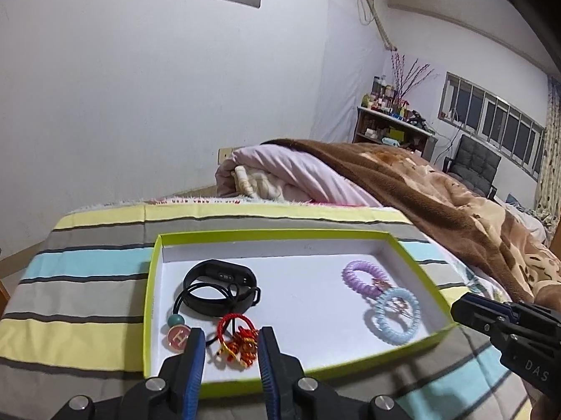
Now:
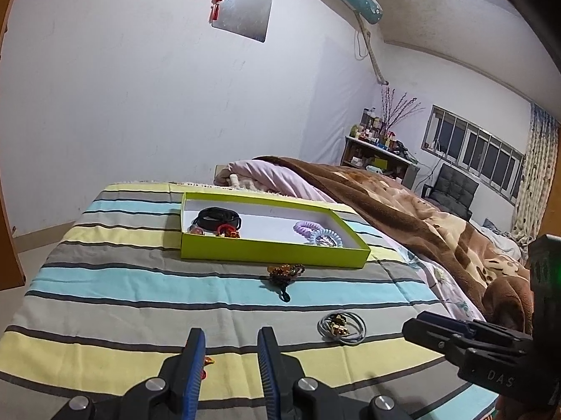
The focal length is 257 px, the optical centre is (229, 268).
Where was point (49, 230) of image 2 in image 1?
[35, 247]
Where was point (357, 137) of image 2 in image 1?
[370, 107]
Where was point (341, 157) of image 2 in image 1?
[354, 129]
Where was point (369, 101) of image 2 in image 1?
[379, 68]
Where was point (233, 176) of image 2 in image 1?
[239, 168]
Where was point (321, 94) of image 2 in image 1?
[329, 61]
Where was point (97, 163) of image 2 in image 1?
[79, 164]
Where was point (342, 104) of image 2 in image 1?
[351, 72]
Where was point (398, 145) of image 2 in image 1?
[415, 115]
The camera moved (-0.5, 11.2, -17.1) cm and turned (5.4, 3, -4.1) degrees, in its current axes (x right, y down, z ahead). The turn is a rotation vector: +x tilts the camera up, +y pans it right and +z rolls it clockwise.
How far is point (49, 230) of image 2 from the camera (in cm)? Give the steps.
In image 1: (35, 247)
Lens distortion: too large to triangulate
Depth by eye: about 107.9 cm
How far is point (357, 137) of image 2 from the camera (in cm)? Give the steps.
In image 1: (370, 107)
Lens distortion: too large to triangulate
Depth by eye: about 208.5 cm
